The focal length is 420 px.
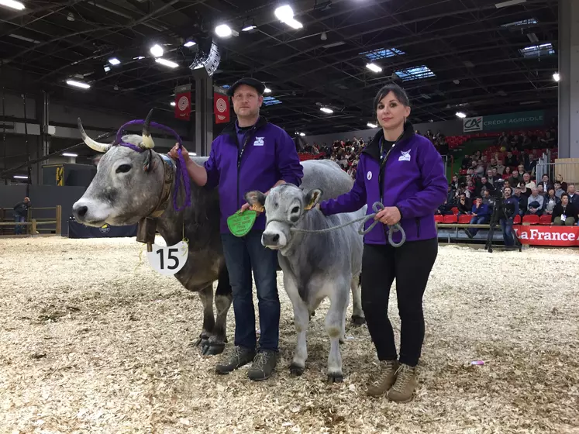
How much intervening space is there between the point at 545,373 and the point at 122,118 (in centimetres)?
2556

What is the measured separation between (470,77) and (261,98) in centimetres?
1924

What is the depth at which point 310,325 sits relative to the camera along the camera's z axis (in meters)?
3.95

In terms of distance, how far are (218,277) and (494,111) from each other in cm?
2782

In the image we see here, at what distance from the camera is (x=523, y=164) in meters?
18.4

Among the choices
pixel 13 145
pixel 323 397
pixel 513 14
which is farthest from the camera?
pixel 13 145

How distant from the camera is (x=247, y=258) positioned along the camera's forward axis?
2.85 metres

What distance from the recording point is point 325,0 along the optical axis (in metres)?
12.1

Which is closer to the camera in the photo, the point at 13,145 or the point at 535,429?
the point at 535,429

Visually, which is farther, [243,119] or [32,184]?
[32,184]

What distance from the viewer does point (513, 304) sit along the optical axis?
483 centimetres

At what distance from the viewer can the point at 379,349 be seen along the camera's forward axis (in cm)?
260

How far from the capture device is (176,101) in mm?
17719

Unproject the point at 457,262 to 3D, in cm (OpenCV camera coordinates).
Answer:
(341, 92, 852)

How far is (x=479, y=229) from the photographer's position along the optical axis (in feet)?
39.8

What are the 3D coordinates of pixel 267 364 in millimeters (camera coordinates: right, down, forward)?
(-146, 962, 2738)

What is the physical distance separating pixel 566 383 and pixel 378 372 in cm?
114

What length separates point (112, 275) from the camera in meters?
6.98

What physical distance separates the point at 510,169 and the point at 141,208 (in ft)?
57.8

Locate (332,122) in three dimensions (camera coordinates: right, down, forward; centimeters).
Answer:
(307, -677, 3023)

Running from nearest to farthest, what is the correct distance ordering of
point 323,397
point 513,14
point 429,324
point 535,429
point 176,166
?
point 535,429, point 323,397, point 176,166, point 429,324, point 513,14

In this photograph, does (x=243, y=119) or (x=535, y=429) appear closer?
(x=535, y=429)

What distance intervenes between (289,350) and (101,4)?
43.6 ft
